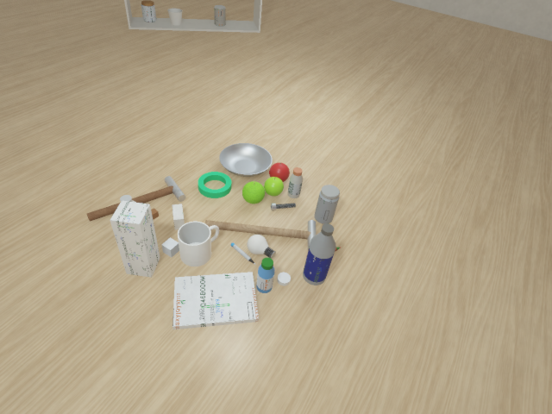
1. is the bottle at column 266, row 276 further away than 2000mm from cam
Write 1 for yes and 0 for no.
0
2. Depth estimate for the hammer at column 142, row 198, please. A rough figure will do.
around 1141mm
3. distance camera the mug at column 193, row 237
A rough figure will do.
around 1042mm
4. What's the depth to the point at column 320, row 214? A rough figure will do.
around 1144mm
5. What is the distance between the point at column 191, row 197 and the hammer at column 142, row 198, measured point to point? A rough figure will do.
around 150mm
